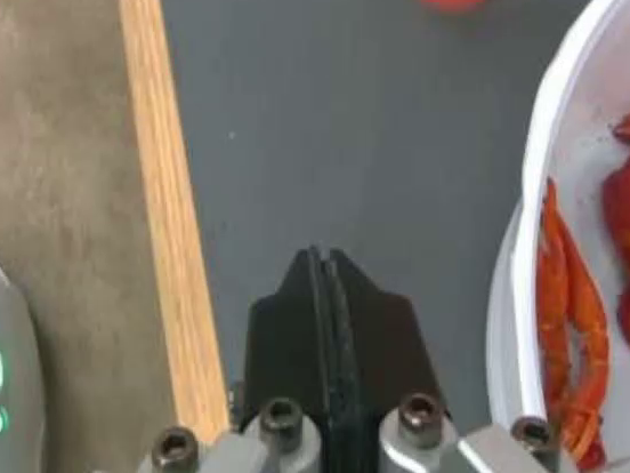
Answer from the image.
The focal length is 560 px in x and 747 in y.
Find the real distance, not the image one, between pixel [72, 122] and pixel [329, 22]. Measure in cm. 96.2
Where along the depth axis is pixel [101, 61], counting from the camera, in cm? 112.0
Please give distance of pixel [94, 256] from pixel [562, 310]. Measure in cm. 96.9
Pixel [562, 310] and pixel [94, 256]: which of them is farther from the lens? pixel [94, 256]
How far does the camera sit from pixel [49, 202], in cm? 106.2
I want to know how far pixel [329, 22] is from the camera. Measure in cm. 28.0
